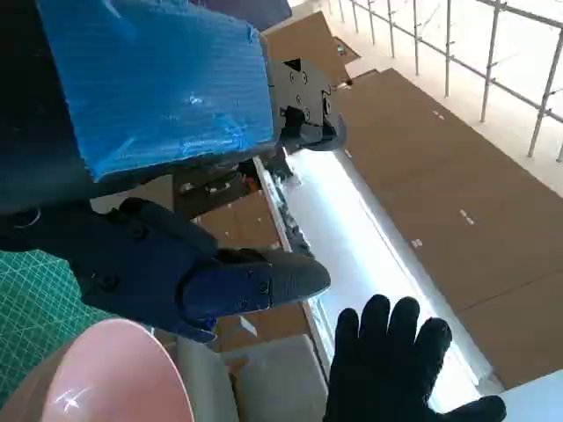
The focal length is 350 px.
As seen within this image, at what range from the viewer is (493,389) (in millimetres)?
1532

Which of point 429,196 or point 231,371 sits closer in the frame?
point 231,371

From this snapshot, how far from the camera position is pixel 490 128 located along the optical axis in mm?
2948

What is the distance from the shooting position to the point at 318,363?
159.5 cm

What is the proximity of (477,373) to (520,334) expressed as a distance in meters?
0.270

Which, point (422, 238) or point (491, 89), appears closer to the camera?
point (422, 238)

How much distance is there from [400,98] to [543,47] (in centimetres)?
107.2

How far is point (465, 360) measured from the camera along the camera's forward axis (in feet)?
5.412

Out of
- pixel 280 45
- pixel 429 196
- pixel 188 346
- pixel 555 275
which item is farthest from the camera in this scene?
pixel 280 45

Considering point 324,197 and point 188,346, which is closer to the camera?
point 188,346

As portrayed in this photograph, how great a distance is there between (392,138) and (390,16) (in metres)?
2.224

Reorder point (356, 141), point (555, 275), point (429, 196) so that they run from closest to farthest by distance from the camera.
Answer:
point (555, 275), point (429, 196), point (356, 141)

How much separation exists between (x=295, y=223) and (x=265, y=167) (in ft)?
2.666

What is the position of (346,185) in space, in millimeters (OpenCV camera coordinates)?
(581, -241, 3053)

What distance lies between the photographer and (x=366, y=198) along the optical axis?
8.546 feet

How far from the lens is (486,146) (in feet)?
7.976

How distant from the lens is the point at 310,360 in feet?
5.143

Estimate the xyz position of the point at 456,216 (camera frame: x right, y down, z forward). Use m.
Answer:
(1.092, 0.022, 2.133)

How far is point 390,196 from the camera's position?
7.982ft

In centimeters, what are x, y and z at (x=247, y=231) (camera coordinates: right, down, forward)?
(-24.0, 13.5, 253.8)

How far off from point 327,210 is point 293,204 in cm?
34.6

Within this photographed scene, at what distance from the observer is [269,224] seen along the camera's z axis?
2.525 metres

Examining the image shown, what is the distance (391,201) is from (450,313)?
0.868 metres
